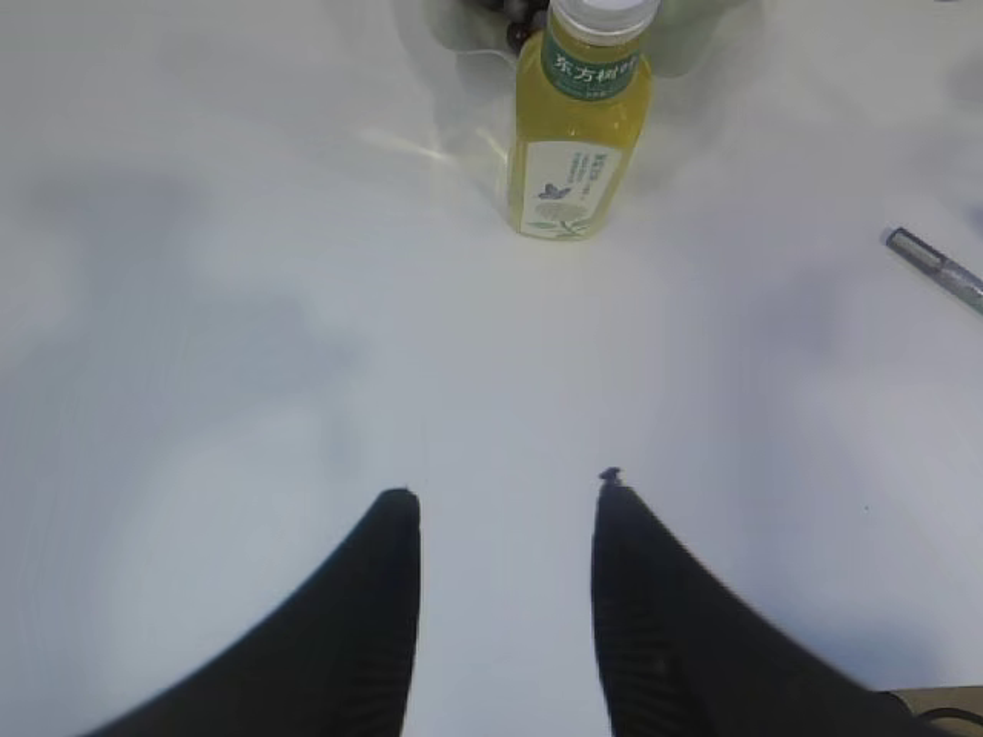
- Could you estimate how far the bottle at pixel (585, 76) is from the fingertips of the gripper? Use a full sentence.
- The distance separating the bottle at pixel (585, 76) from the fingertips is 24 centimetres.
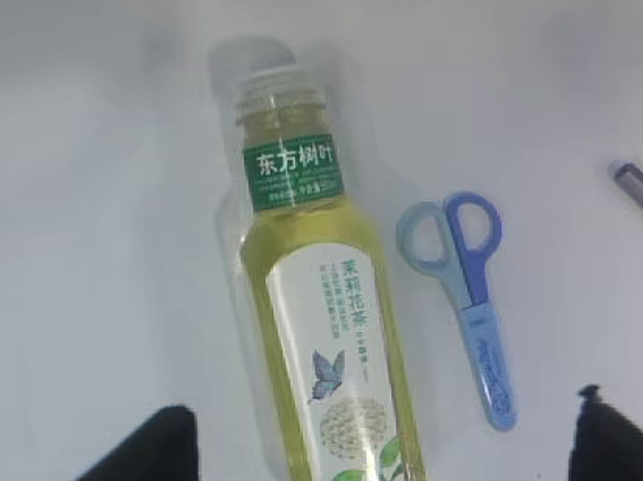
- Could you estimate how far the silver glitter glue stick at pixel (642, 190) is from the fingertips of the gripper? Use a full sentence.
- The distance separating the silver glitter glue stick at pixel (642, 190) from the fingertips is 31 centimetres.
